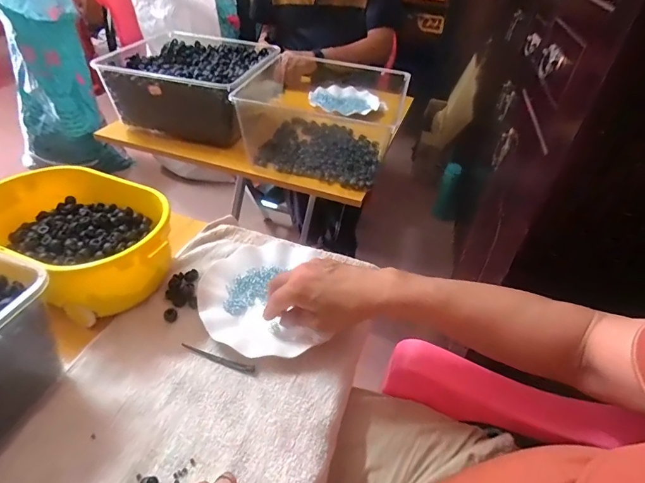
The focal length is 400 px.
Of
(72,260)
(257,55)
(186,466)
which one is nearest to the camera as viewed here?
(186,466)

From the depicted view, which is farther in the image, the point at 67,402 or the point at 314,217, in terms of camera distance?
the point at 314,217

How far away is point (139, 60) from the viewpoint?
2.821ft

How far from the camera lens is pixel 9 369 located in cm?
38.5

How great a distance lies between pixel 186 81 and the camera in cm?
74.6

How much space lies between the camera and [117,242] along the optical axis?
1.593ft

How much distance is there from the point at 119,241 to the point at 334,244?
0.777 m

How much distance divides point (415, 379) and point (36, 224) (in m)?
0.517

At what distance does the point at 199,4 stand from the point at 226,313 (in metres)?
1.231

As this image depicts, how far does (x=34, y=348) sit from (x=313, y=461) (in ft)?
0.996

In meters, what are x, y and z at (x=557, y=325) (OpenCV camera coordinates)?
(0.241, 0.086, 0.408)

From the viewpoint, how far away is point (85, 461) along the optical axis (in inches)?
14.19

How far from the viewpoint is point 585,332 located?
15.48 inches

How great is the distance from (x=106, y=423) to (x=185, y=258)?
0.769 ft

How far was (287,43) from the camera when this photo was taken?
143.7 centimetres

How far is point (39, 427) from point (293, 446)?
24.2 centimetres

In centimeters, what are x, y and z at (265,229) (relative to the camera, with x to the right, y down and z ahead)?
(-21.1, -4.6, 147.6)

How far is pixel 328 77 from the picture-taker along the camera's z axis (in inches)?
45.73

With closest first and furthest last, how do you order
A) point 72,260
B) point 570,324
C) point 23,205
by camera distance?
point 570,324
point 72,260
point 23,205

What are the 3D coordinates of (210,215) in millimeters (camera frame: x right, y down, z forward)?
(-512, -117, 1808)

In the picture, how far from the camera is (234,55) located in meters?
0.956

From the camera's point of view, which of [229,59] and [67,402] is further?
[229,59]

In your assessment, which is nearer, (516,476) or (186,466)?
(516,476)
